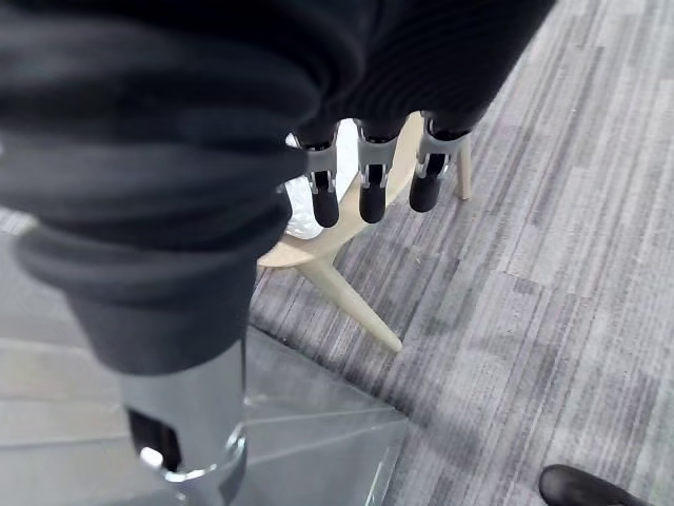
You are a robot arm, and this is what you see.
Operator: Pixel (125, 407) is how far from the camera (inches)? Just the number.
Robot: 2.8
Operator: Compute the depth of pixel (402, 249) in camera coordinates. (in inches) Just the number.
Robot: 27.0
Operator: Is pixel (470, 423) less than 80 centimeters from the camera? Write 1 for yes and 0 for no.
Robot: 1
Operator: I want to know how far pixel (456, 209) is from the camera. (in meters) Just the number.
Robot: 0.672
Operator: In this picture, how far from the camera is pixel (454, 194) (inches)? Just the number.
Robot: 27.0
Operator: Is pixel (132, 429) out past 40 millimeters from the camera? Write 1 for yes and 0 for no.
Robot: 1
